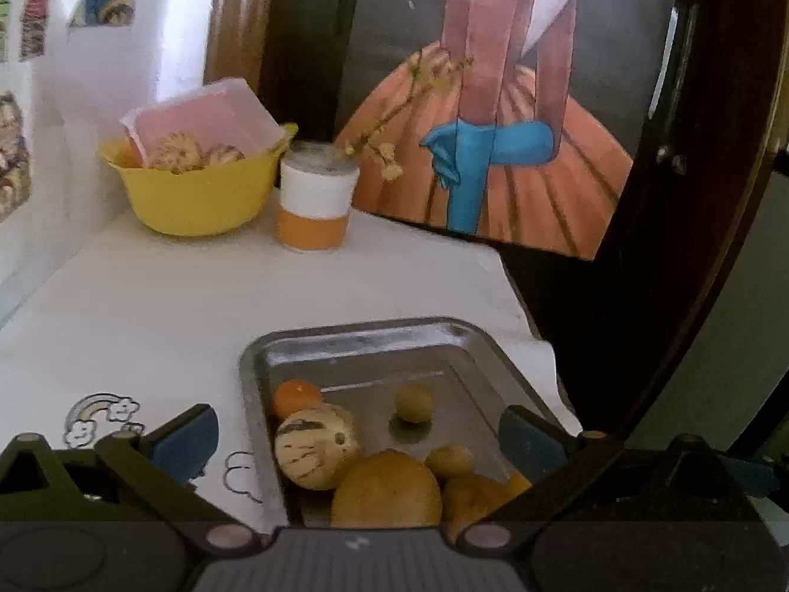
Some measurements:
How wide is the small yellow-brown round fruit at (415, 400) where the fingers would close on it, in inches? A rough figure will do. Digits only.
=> 1
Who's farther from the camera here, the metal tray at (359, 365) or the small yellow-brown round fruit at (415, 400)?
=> metal tray
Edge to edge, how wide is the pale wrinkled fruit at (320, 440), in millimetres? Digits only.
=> 47
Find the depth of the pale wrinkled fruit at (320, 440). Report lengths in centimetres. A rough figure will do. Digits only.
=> 22
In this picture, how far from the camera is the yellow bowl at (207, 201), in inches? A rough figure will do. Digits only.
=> 16
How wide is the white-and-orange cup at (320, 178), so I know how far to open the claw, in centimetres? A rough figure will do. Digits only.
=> 7
